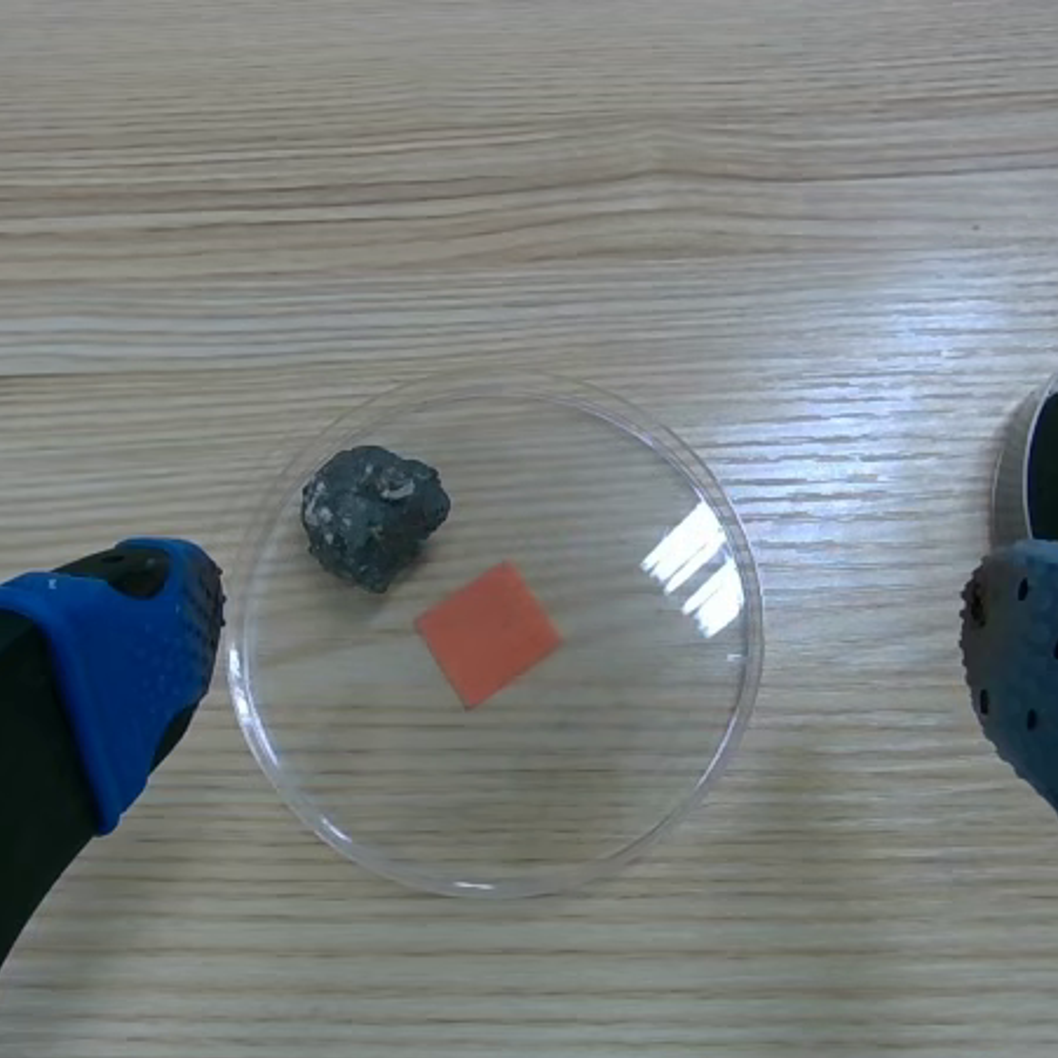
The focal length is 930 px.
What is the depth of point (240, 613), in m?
0.171
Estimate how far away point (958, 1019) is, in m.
0.148
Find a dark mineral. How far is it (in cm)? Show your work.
Location: (374, 514)
Endpoints: (326, 570), (406, 458)
Size in the image = sqrt((406 - 326)^2 + (570 - 458)^2) = 138 px
True size: about 2.4 cm
Distance from the camera = focal length * true size / size in the image = 930 * 2.4 / 138 = 16.2 cm
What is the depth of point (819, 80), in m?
0.198
